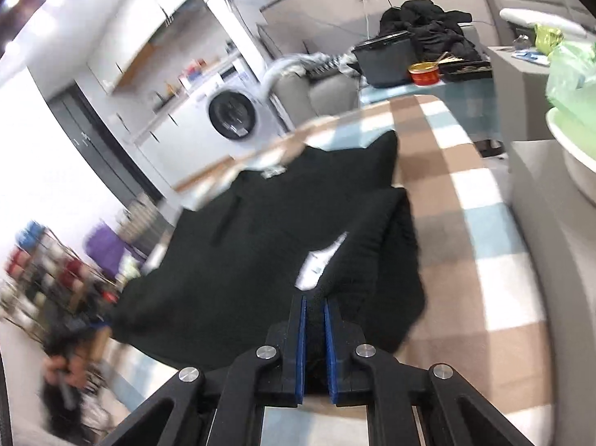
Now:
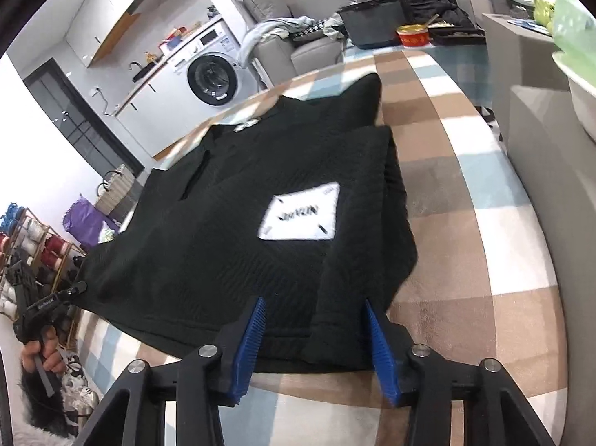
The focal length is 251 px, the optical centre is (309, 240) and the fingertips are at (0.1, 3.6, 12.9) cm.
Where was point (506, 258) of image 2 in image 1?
[502, 299]
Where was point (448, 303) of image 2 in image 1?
[453, 339]
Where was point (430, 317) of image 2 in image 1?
[437, 351]
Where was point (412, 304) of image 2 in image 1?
[423, 341]
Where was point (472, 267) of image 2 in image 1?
[472, 308]
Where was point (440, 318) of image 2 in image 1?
[446, 351]
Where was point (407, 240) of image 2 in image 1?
[418, 287]
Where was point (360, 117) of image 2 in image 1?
[380, 174]
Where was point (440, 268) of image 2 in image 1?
[446, 310]
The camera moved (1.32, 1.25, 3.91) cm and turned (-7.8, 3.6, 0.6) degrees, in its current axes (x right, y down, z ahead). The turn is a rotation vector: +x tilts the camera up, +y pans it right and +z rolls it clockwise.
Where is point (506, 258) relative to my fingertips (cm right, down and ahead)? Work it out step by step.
Match in image 1: (502, 299)
Lens distortion: too large to triangulate
Depth by eye ≈ 12.9 cm
Right of the camera ≈ 13.3 cm
Down from the camera ≈ 1.2 cm
Offset = (right, down, depth) − fingertips = (13.3, 1.2, 12.9) − (0.1, 3.6, 12.9) = (13.2, -2.4, 0.0) cm
Between the fingers? no
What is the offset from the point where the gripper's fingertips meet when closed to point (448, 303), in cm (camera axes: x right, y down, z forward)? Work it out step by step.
Match in image 1: (453, 339)
Lens distortion: too large to triangulate
Depth by eye ≈ 13.5 cm
Right of the camera ≈ 8.7 cm
Down from the camera ≈ 4.0 cm
Offset = (right, down, depth) − fingertips = (8.7, 4.0, 13.5) − (0.1, 3.6, 12.9) = (8.6, 0.4, 0.6) cm
Between the fingers? no
